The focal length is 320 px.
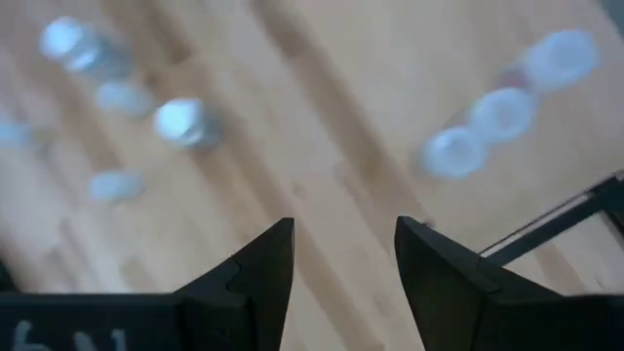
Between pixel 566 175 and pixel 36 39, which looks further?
pixel 36 39

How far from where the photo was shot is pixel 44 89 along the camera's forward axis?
1.461ft

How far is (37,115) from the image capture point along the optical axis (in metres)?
0.447

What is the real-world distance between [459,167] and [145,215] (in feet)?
1.375

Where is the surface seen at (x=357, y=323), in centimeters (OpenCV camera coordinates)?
(5.5, 18.9, 40.5)

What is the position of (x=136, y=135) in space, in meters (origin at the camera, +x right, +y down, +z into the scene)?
(-0.244, -0.057, 0.432)

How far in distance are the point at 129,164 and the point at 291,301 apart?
0.290 metres

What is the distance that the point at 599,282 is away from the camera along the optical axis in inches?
14.72

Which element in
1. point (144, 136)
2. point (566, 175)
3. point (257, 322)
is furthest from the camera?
point (144, 136)

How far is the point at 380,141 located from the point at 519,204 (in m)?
0.184

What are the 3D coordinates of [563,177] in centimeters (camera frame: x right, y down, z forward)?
(29.9, 0.2, 37.7)

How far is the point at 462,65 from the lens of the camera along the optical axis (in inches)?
15.23

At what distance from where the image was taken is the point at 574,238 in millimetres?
376

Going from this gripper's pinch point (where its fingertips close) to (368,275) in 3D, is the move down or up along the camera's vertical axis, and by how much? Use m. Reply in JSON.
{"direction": "down", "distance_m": 0.107}

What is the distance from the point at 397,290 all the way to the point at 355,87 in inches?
10.33

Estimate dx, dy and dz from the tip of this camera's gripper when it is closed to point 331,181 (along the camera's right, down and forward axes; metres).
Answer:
(0.012, -0.012, 0.297)

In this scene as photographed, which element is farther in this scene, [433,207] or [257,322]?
[433,207]

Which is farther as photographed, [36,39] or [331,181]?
[36,39]

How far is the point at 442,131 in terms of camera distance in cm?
39.1

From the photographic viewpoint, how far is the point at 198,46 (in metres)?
0.421

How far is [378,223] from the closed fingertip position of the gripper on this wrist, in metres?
0.303

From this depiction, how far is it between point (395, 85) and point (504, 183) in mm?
180

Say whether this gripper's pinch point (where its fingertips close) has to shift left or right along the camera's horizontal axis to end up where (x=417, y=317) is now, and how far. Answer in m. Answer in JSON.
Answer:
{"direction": "right", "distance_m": 0.018}

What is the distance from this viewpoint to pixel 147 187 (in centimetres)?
43.1

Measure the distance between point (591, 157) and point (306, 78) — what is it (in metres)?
0.357

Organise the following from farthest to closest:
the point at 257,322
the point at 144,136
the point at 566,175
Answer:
1. the point at 144,136
2. the point at 566,175
3. the point at 257,322

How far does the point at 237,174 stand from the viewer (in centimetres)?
41.9
